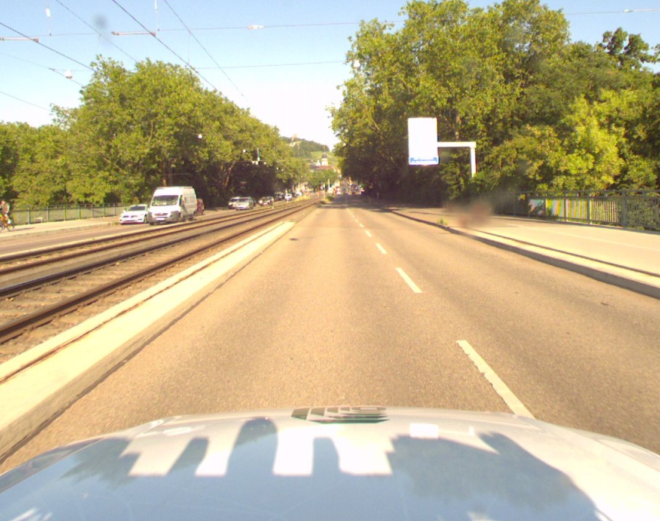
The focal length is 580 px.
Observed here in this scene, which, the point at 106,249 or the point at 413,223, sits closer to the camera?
the point at 106,249

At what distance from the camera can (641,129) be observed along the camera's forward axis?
1007 inches

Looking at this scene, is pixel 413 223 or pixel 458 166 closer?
pixel 413 223

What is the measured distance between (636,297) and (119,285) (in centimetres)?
773

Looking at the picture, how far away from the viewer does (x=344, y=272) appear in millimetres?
11521

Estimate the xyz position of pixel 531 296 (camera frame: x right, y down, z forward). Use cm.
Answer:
(293, 49, 854)

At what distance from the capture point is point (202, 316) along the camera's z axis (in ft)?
24.7

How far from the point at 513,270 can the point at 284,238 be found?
11058 mm

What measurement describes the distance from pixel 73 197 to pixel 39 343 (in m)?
50.8

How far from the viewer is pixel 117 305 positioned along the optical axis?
25.2 ft

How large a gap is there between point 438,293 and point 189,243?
468 inches

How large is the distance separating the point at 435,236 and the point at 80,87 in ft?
158

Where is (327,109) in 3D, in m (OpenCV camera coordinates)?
(-0.21, -17.81, 67.25)

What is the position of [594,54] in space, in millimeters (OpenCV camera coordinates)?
(14962, -11531, 31538)

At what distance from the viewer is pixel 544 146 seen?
26234 mm

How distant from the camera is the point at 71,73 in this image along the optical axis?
89.1 ft

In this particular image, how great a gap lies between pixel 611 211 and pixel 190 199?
29.6 metres

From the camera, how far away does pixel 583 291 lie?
905cm

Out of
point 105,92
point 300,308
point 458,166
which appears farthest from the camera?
point 105,92

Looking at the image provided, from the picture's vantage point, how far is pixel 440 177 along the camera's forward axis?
47974 millimetres

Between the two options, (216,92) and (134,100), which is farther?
(216,92)

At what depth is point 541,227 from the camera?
1996 centimetres

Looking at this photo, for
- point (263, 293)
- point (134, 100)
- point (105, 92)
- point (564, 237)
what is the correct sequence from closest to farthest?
point (263, 293) → point (564, 237) → point (105, 92) → point (134, 100)
